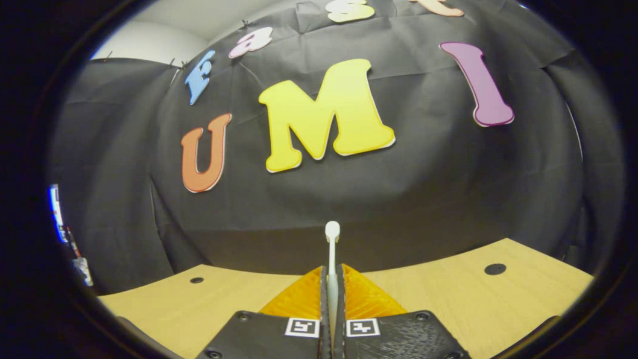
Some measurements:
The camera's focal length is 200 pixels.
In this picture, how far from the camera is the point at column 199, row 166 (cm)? 64.9 centimeters
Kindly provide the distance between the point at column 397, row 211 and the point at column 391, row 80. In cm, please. 39.0 centimeters
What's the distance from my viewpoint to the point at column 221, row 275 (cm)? 54.2 centimeters
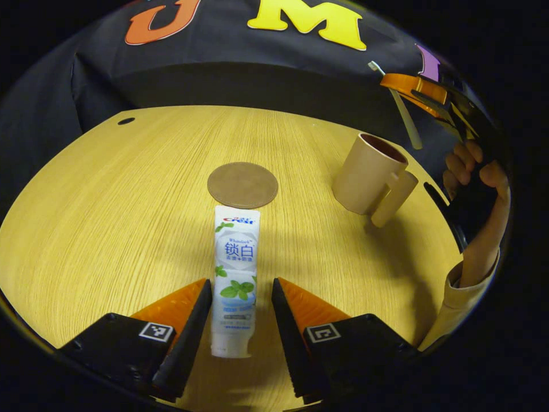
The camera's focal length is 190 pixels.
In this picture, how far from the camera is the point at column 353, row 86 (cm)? 41.4 centimeters
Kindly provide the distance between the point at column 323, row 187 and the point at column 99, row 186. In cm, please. 34.4 centimeters
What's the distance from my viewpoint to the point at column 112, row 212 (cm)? 15.8 centimeters
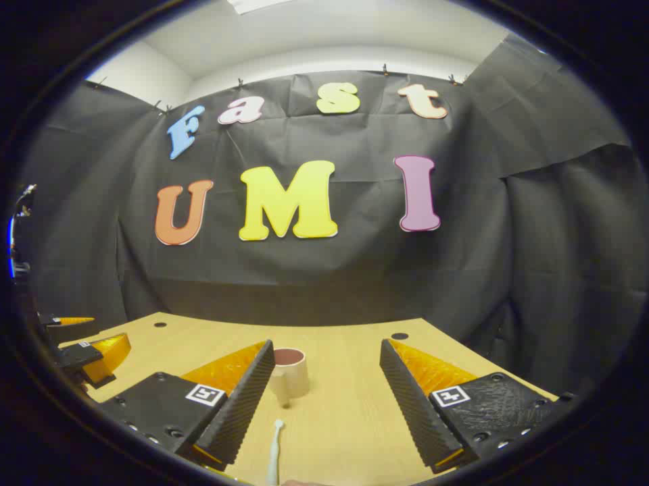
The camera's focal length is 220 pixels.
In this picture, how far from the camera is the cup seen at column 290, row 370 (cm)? 30.0 centimeters
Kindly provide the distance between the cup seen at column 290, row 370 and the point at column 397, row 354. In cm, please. 26.7 centimeters
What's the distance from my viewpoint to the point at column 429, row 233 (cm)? 69.0 centimeters
